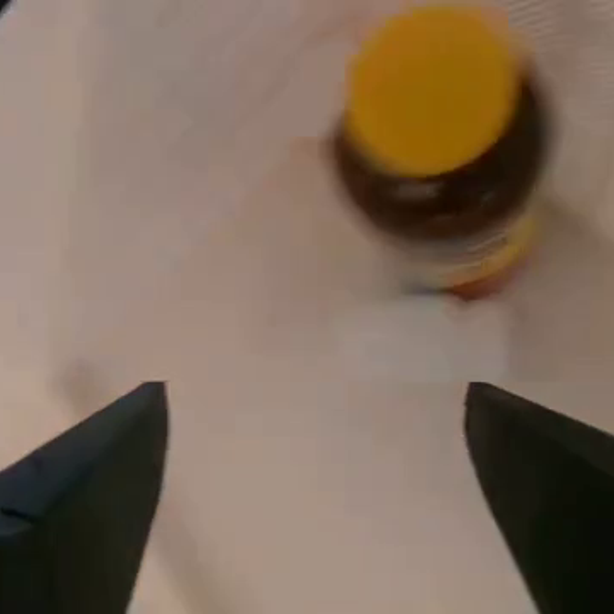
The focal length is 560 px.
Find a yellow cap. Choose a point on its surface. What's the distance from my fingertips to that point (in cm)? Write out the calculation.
Where the fingertips would meet: at (328, 403), depth ≈ 10.9 cm
Yellow cap: at (435, 70), depth ≈ 15.2 cm
Forward = object depth − fingertip depth = 15.2 − 10.9 = 4.3 cm
Right of the fingertips ≈ 3.4 cm
Down from the fingertips ≈ -8.4 cm
Total distance = √(forward² + right² + down²) = √(4.3² + 3.4² + (-8.4)²) = 10.0 cm
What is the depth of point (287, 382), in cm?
28.9
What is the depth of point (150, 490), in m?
0.094
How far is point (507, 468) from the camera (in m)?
0.090
